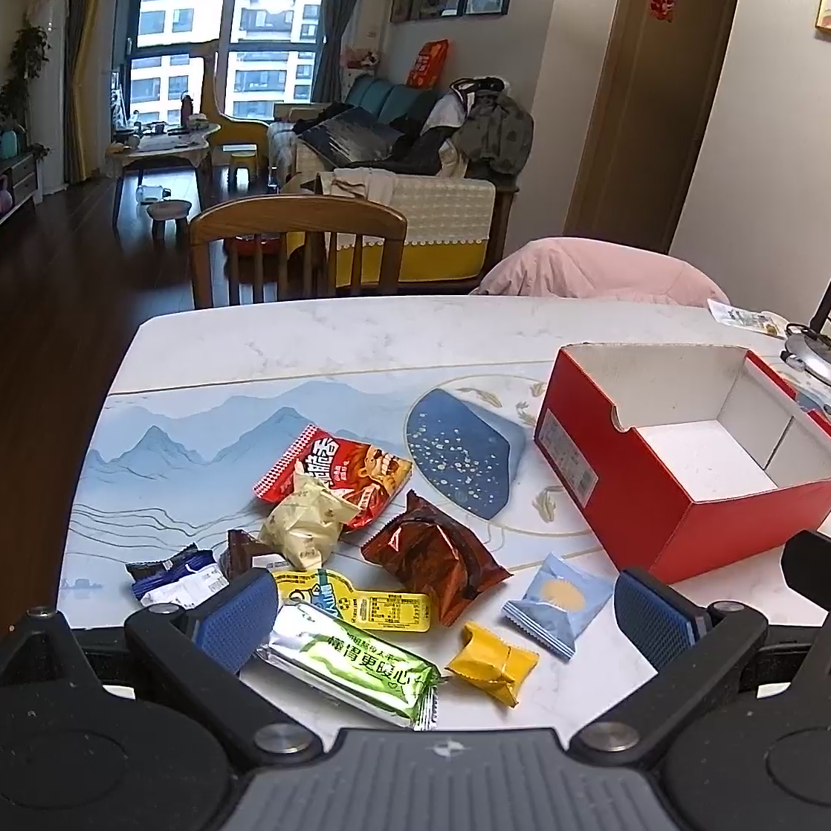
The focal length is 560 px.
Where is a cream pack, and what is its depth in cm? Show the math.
Pixel: (304, 522)
Opposite edges: (281, 555), (327, 488)
Apparent size = sqrt((327 - 281)^2 + (555 - 488)^2) = 81 px
True size ≈ 5.7 cm
Depth = focal length * true size / apparent size = 560 * 5.7 / 81 = 39.4 cm
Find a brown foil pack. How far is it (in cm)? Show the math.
Pixel: (434, 556)
Opposite edges: (390, 520), (477, 596)
Apparent size = sqrt((477 - 390)^2 + (596 - 520)^2) = 116 px
True size ≈ 7.9 cm
Depth = focal length * true size / apparent size = 560 * 7.9 / 116 = 38.1 cm
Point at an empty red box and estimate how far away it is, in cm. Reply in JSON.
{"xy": [692, 452], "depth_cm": 58.7}
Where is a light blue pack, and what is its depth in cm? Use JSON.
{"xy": [557, 604], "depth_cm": 38.2}
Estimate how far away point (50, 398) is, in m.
1.550
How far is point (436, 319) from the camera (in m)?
0.733
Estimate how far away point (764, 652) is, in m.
0.083
